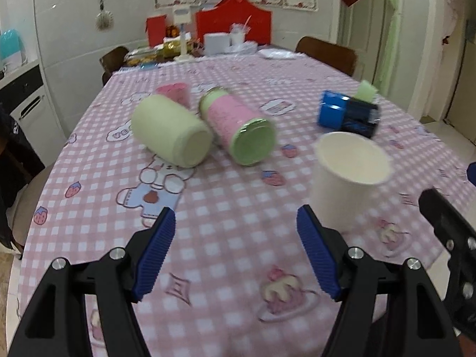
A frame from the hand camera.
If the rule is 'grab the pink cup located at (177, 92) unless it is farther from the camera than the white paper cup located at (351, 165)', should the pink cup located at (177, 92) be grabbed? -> No.
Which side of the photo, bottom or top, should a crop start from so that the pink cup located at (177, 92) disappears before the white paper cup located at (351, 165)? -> Top.
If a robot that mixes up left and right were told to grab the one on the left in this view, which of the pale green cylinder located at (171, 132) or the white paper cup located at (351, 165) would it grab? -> The white paper cup.
